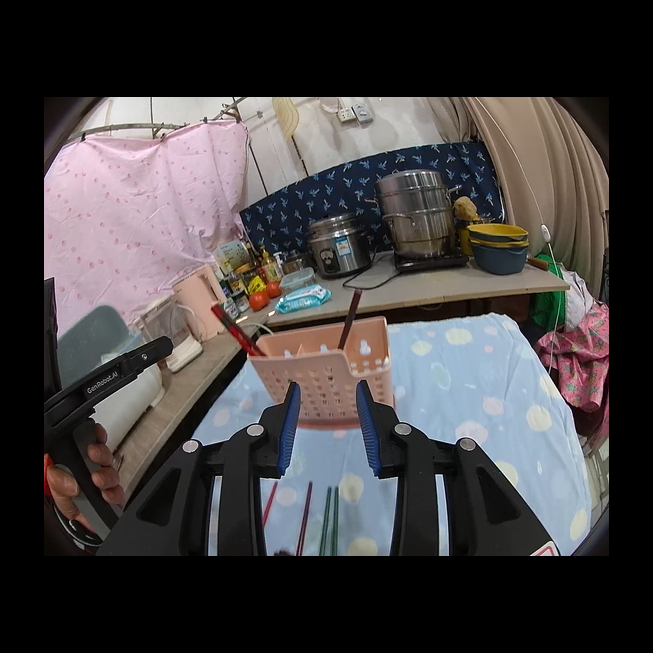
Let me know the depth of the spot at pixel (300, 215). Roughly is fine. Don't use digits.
One thousand seventy millimetres
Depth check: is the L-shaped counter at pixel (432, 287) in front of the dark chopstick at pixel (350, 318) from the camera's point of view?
No
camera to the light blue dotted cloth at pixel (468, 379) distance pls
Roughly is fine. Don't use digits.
Three hundred twelve millimetres
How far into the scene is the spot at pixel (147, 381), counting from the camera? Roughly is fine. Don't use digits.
Four hundred five millimetres
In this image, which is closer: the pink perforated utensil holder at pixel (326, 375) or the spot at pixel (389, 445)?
The spot at pixel (389, 445)
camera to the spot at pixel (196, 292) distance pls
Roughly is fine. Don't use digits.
Six hundred forty-five millimetres
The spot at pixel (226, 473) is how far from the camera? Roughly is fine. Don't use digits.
Fifty-three millimetres
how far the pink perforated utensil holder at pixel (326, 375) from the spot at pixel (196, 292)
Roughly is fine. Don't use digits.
Six hundred twenty-one millimetres
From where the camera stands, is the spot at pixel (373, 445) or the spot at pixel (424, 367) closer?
The spot at pixel (373, 445)
